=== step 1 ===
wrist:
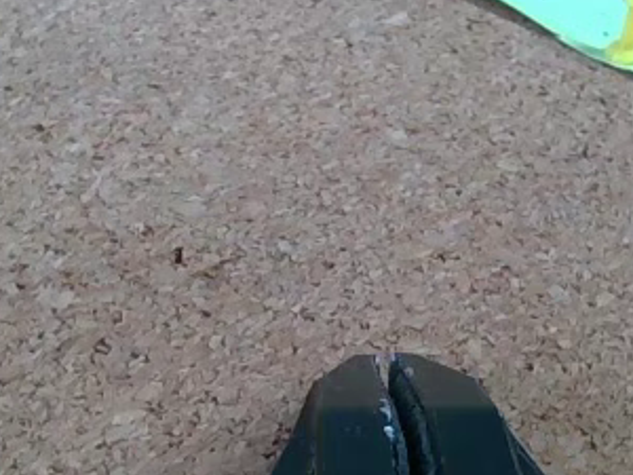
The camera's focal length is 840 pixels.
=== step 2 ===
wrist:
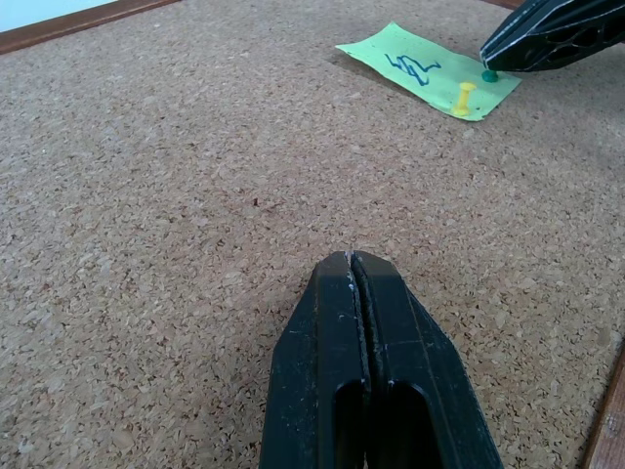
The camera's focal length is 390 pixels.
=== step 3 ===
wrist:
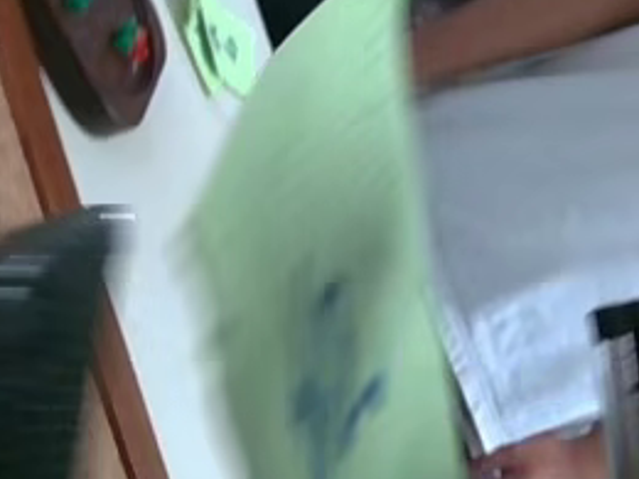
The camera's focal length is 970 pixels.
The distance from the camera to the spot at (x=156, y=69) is 369 millimeters.
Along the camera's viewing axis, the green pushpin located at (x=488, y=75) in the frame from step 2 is 178 millimeters out.
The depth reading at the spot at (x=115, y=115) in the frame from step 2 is 152 millimeters.
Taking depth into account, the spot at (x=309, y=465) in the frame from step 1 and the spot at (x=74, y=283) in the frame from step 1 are 55 millimeters apart.
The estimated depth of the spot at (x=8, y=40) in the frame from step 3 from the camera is 263 millimeters.
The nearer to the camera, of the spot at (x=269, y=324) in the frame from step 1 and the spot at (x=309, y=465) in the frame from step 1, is the spot at (x=309, y=465) in the frame from step 1.
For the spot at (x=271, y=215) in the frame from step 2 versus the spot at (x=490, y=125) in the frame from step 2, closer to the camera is the spot at (x=271, y=215) in the frame from step 2.
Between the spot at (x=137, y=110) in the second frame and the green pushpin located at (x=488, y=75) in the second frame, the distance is 157 millimeters.
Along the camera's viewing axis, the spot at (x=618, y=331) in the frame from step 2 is 100 millimeters out.
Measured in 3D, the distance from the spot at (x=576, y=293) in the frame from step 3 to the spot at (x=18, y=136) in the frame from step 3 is 665 millimeters.
